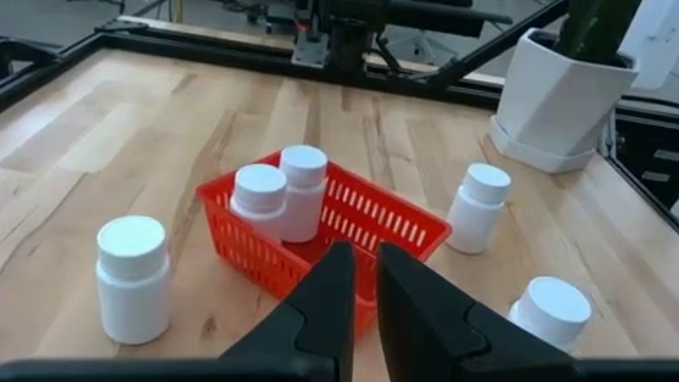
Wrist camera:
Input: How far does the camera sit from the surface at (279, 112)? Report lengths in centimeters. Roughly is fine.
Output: Roughly 58 cm from the viewpoint.
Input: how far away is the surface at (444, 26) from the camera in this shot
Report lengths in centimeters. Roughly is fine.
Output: Somewhere near 107 cm.
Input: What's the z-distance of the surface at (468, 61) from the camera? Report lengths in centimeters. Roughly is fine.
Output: About 69 cm.
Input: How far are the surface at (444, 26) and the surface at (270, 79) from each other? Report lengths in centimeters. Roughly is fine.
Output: About 57 cm, straight-line.
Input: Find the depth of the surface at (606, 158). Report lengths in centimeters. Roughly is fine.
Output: That's 64 cm.
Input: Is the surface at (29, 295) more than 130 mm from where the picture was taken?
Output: yes
